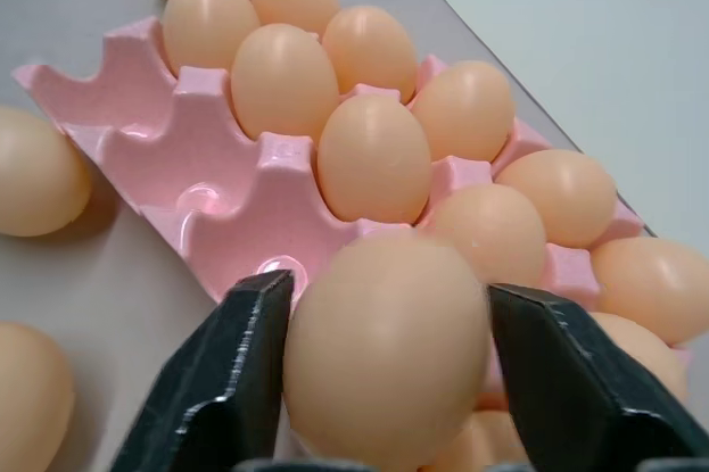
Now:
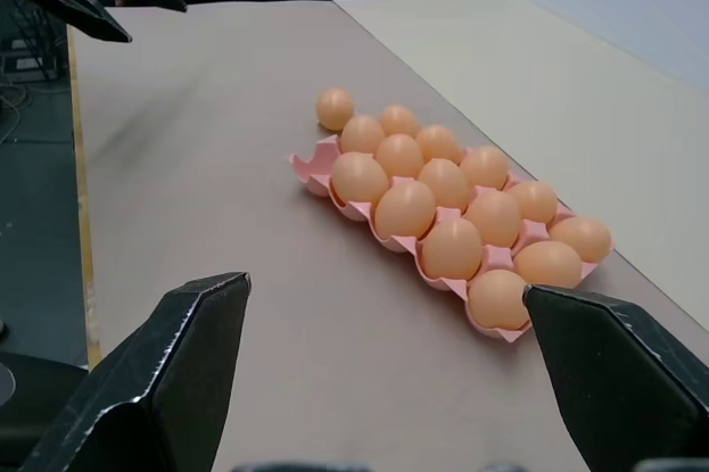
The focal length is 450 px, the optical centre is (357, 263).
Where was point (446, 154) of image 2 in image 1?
[388, 74]
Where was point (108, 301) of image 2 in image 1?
out of view
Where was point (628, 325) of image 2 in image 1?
on the gripper
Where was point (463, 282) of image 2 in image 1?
hidden
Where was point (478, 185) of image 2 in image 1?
[452, 156]
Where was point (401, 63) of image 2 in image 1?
out of view
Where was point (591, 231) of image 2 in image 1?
[689, 280]
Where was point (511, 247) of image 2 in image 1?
hidden
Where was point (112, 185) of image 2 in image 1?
out of view
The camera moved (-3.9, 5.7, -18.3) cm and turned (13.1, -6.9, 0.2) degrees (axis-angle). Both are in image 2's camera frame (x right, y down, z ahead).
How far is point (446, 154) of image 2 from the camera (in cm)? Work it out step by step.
Same point in image 1: (388, 74)
Lens distortion: small
With the camera's turn undone = (388, 74) rotated by (-13.1, 6.9, -0.2) degrees = (439, 184)
Parallax in y = 184 - 154 = 30 px
Pixels from centre = 184 - 263 = -79 px
Depth = (focal length · move down - pixels from centre · move ahead) / parallax = (450 · 5.7 - (-79) · (-18.3)) / 30 = (2565 - 1445.7) / 30 = 1119.3 / 30 = 37.3 cm
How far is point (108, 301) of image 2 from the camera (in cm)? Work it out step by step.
Same point in image 1: out of view, so can't triangulate
Estimated depth ≈ 28.0 cm
